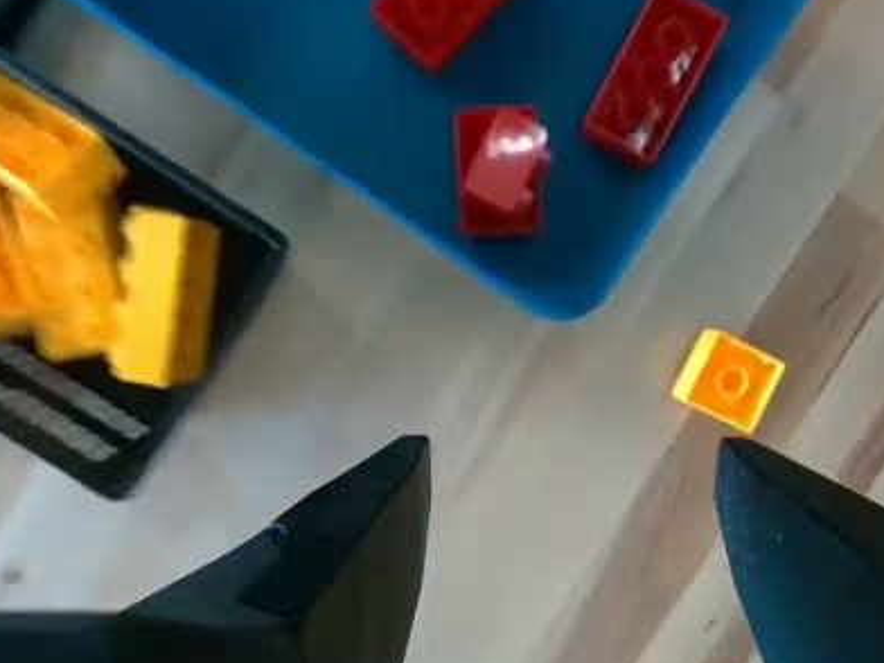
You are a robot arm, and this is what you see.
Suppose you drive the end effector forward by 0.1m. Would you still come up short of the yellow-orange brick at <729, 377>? yes
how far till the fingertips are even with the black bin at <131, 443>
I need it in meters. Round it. 0.16m
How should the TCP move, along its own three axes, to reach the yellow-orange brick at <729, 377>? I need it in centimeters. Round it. right by 8cm, down by 6cm, forward by 19cm
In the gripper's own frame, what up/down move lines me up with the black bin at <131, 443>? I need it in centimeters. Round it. down by 8cm
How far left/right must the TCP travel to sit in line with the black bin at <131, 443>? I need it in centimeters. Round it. left by 16cm
